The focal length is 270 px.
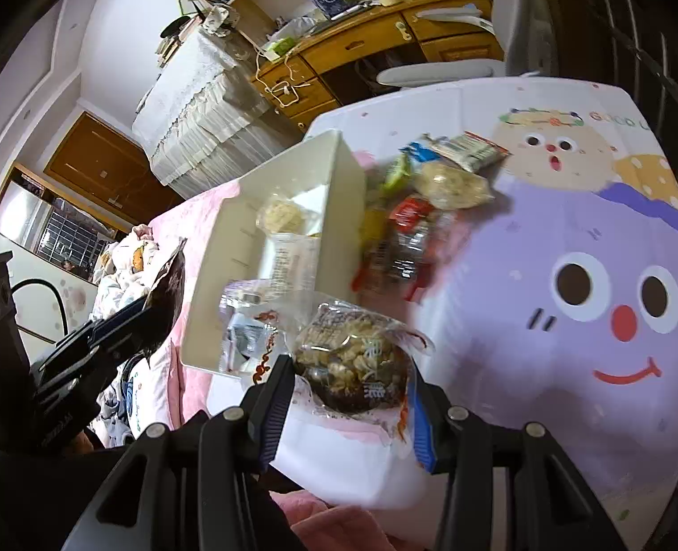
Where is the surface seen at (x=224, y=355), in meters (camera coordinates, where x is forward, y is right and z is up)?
(0.311, -0.145, -0.099)

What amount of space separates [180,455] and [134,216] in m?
3.69

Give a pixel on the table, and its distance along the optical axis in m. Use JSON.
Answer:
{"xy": [544, 233], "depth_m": 0.211}

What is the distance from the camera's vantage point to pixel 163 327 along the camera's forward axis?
5.35 inches

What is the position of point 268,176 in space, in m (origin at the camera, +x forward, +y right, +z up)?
(0.417, -0.115, 0.163)

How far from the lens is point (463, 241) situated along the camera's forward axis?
0.851 ft

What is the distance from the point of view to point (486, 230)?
24.9 centimetres

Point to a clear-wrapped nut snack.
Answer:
[355, 367]

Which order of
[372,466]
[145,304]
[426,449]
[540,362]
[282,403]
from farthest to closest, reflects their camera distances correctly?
[372,466] > [540,362] > [145,304] > [282,403] > [426,449]

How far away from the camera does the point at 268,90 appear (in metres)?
1.12

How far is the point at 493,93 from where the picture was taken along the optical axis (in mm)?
308

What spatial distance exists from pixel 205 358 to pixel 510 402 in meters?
0.39

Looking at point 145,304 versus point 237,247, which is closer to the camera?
point 145,304

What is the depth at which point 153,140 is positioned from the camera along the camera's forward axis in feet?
5.56

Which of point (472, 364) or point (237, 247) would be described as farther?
point (237, 247)

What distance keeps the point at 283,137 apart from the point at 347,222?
4.581 feet

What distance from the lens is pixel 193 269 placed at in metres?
0.91

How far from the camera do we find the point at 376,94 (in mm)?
1304

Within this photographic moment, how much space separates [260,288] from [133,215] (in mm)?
3425
